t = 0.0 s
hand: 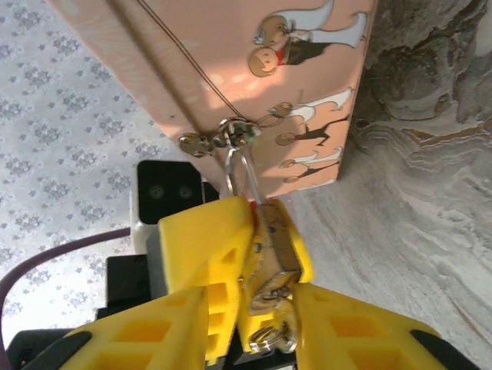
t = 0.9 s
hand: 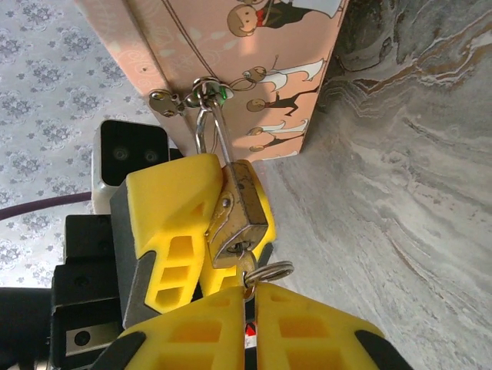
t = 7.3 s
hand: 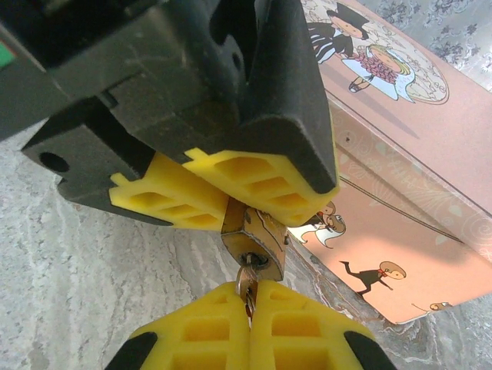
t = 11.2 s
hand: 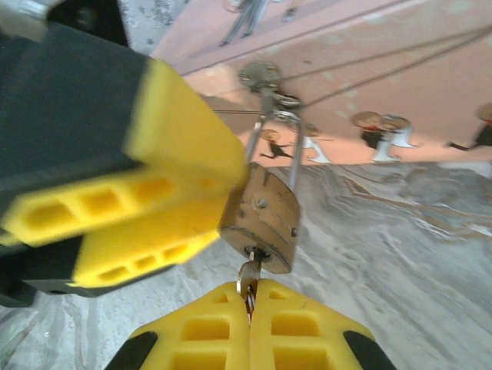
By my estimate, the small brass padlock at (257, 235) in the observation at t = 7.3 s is 8 centimetres from the camera.
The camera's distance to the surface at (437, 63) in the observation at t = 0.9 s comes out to 10 centimetres.
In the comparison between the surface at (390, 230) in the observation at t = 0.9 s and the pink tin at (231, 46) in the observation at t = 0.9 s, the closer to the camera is the pink tin at (231, 46) in the observation at t = 0.9 s.
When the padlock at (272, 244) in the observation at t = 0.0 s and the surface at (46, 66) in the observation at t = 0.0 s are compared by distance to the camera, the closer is the padlock at (272, 244) in the observation at t = 0.0 s.
